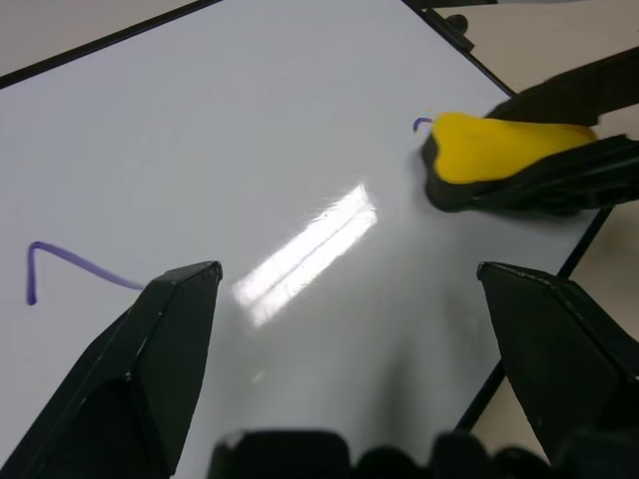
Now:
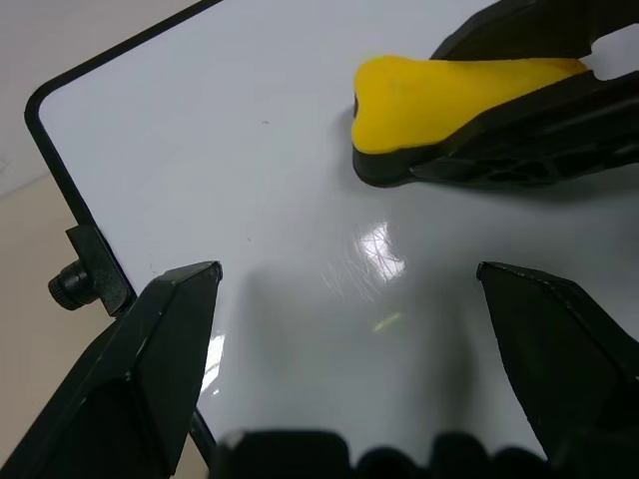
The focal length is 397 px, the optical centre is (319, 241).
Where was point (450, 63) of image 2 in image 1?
moved
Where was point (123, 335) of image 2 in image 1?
on the gripper
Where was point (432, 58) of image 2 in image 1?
moved
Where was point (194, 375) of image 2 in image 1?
on the gripper
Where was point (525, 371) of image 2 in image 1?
on the gripper
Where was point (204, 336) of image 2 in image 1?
on the gripper
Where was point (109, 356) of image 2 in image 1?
on the gripper
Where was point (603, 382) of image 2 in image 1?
on the gripper
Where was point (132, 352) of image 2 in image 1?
on the gripper
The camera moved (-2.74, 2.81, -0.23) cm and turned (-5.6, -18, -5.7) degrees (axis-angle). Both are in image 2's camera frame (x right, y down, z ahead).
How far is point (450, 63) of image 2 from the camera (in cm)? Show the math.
In image 1: it moved, so can't triangulate
Estimated depth: about 11.7 cm
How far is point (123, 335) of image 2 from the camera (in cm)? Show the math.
In image 1: it moves with the camera, so can't triangulate
Estimated depth: about 6.4 cm
